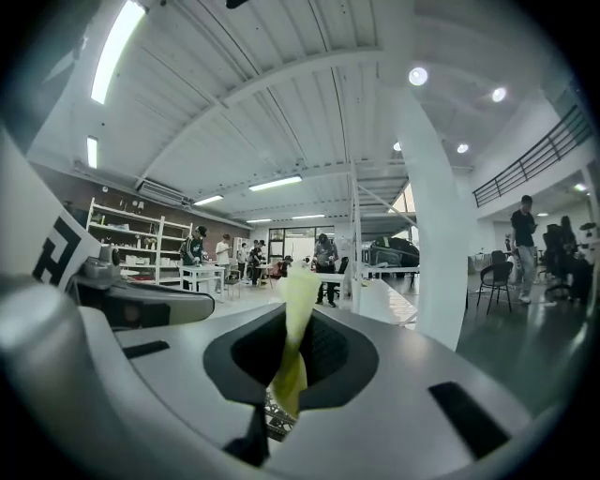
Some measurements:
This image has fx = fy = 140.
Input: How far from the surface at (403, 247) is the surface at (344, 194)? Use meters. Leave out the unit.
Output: 3.296
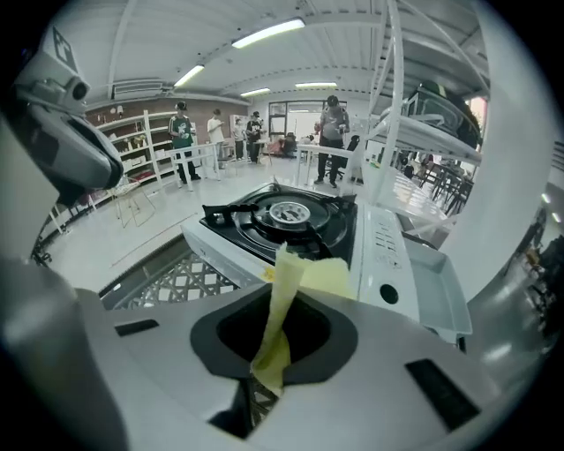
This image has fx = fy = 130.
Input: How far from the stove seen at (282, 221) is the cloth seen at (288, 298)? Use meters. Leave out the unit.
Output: 0.129
